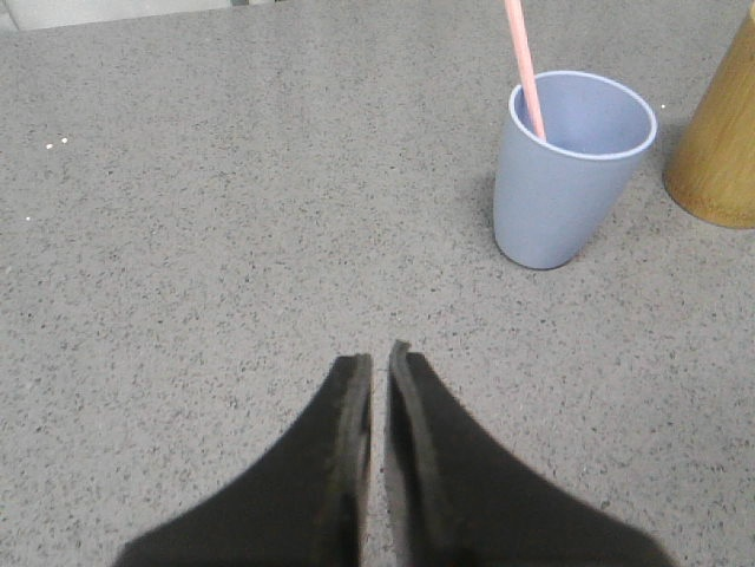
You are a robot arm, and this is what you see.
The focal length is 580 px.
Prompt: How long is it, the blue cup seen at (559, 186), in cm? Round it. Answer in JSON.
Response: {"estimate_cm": 12}

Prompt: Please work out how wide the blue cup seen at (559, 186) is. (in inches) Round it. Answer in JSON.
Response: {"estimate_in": 3}

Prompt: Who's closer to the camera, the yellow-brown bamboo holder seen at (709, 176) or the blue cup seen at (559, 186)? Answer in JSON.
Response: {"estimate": "blue cup"}

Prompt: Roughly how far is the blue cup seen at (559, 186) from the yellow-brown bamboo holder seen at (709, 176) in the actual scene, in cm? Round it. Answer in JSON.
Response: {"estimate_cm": 15}

